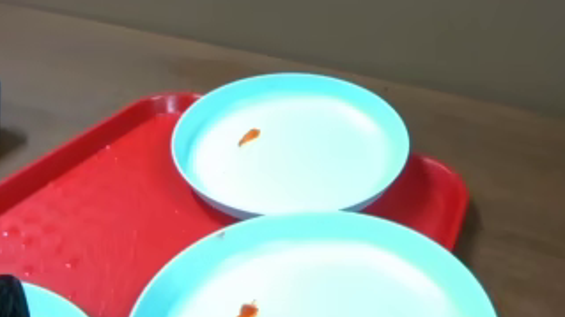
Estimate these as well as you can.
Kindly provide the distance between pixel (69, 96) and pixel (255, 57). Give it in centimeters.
21.4 cm
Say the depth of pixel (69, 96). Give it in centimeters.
56.1 cm
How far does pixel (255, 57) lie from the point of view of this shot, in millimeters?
670 mm
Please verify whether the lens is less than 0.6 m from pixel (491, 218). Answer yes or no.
yes
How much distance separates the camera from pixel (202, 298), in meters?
0.338 m
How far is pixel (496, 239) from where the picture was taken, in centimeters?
40.6 cm
